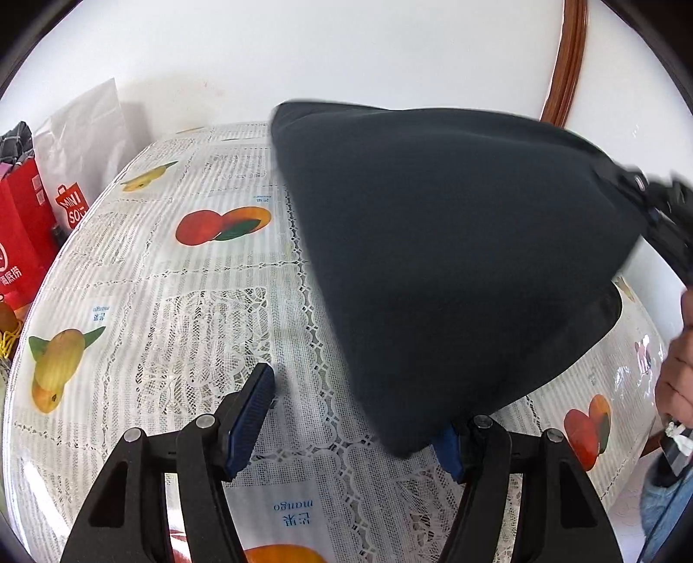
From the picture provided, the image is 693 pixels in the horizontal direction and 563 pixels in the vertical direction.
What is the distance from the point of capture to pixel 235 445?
0.069 metres

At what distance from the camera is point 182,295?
0.155m

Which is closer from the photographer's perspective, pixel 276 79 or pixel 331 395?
pixel 331 395

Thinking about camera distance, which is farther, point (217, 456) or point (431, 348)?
point (431, 348)

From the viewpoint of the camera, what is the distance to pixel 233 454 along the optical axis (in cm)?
6.6

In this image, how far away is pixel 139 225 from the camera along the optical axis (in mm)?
200

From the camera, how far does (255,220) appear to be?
217mm

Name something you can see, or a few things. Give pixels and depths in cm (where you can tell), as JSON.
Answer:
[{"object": "fruit-print tablecloth", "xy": [173, 303], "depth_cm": 15.0}, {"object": "white bag", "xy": [87, 126]}, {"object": "dark navy garment", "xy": [433, 243]}]

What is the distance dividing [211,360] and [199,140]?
17.08 inches

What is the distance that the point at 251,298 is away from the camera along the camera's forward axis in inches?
6.40

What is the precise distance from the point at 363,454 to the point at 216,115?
1.966 feet

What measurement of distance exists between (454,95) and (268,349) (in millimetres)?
643

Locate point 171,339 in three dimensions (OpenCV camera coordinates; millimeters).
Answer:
(-100, 23, 135)

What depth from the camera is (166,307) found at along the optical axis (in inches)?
5.82

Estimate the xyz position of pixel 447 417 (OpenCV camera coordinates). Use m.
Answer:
(0.042, 0.046, 0.093)

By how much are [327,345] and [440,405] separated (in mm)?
73

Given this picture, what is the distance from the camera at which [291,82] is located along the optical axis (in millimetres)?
387

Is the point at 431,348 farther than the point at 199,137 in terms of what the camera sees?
No
